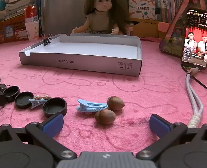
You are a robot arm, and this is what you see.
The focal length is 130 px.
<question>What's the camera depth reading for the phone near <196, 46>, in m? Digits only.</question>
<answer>0.280</answer>
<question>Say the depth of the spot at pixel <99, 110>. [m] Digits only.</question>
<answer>0.154</answer>
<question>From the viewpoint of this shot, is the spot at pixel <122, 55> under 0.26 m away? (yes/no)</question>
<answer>No</answer>
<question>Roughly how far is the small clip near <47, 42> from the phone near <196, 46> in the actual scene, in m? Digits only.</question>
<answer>0.447</answer>
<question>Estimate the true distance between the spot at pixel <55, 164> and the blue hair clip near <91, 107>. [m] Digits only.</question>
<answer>0.113</answer>
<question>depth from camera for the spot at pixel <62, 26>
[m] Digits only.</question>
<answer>0.583</answer>
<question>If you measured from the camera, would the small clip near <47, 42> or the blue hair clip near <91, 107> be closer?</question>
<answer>blue hair clip</answer>
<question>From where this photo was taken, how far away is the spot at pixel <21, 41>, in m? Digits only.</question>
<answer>0.595</answer>
